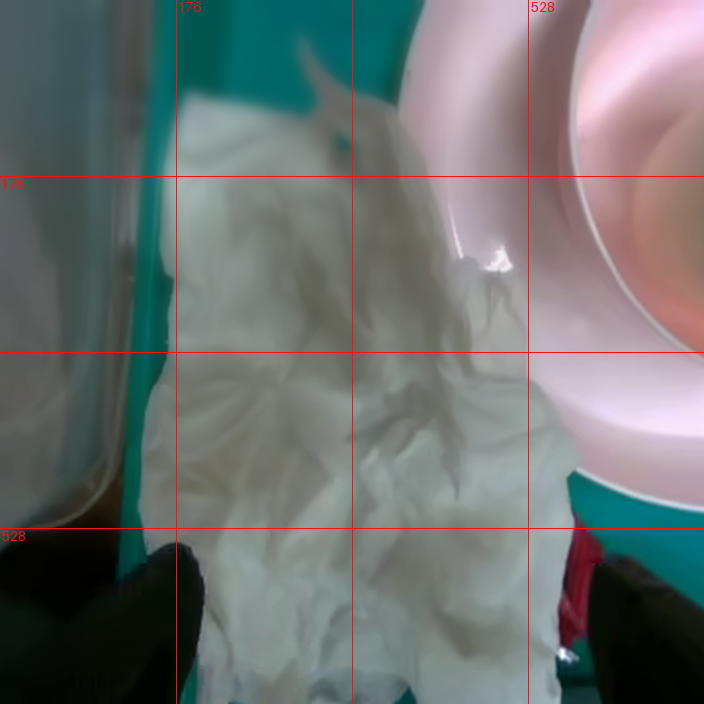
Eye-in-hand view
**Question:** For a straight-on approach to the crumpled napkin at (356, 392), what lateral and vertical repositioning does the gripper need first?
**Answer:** 0.9 centimeters left and 0.4 centimeters up

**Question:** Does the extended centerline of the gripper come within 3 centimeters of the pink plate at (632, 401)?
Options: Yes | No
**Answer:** No

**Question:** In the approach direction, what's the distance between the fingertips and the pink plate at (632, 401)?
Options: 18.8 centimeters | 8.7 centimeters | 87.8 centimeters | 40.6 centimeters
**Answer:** 8.7 centimeters

